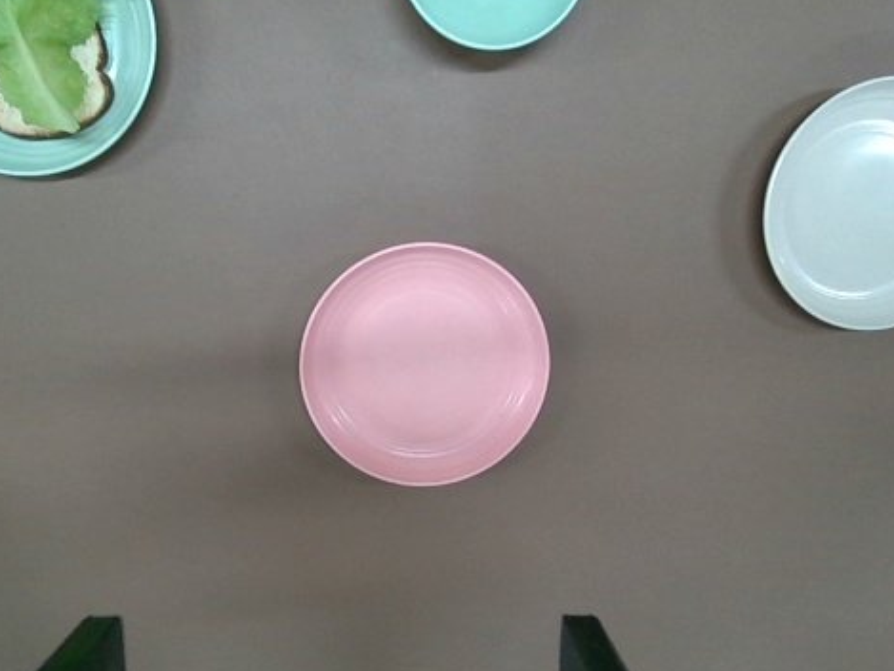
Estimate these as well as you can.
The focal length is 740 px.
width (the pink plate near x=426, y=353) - 198mm
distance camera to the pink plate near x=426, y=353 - 604mm
